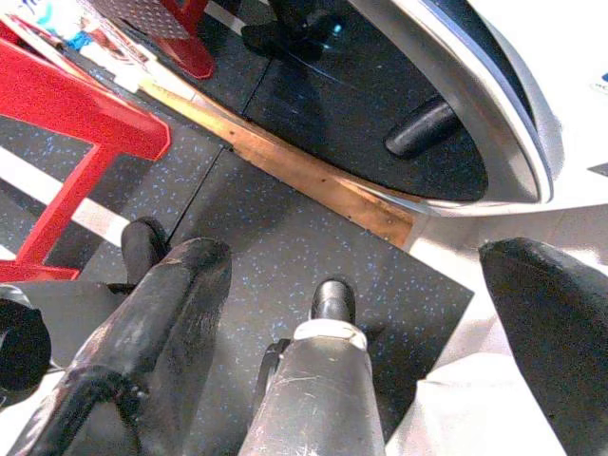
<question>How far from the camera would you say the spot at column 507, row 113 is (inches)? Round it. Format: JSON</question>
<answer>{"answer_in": 7}</answer>
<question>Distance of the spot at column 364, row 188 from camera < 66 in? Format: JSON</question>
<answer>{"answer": true}</answer>
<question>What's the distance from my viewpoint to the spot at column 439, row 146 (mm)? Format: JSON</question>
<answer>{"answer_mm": 510}</answer>
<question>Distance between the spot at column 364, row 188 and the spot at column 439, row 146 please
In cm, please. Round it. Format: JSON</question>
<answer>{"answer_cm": 19}</answer>
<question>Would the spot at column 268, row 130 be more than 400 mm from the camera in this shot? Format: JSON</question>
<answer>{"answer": true}</answer>
